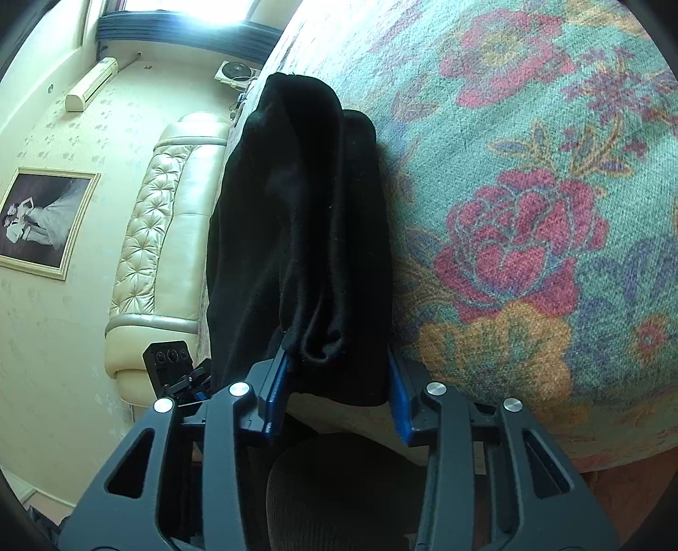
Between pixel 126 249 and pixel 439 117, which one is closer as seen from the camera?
pixel 439 117

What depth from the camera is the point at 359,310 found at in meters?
0.107

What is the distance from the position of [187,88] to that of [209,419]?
3151 millimetres

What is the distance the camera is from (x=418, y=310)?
0.116 m

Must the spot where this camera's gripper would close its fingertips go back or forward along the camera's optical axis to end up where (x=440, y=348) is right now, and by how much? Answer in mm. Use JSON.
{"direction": "back", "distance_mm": 26}

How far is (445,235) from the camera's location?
0.347 ft

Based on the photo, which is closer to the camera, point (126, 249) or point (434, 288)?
point (434, 288)

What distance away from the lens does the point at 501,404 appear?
6.4cm

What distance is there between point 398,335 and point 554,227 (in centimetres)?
8.6

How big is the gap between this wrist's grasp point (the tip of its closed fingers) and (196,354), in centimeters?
123.1

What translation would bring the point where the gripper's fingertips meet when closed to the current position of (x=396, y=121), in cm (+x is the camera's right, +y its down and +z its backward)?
(3.3, -13.0, -0.8)

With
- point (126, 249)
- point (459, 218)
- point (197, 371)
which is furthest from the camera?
point (126, 249)

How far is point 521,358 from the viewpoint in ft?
0.237

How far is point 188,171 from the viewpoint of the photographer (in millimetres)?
1394

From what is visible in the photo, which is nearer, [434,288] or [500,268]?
[500,268]

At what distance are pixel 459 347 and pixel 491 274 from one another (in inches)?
1.28

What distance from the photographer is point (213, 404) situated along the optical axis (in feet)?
0.224

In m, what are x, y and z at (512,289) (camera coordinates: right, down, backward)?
(0.061, 0.005, -0.078)

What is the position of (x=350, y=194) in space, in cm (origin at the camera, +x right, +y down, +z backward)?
(0.5, -3.9, -12.1)

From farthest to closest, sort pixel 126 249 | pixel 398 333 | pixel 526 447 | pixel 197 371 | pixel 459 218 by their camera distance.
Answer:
pixel 126 249 > pixel 197 371 > pixel 398 333 > pixel 459 218 > pixel 526 447

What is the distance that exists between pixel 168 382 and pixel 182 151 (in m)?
1.738

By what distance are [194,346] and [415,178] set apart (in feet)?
4.256

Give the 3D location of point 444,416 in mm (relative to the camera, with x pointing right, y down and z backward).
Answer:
(31, 41, -65)

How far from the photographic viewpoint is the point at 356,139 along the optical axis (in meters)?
0.133

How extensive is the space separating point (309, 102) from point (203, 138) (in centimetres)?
186.7

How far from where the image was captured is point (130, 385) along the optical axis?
964 millimetres

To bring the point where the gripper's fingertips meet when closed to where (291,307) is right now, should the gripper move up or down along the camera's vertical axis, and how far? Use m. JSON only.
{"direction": "up", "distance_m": 0.022}
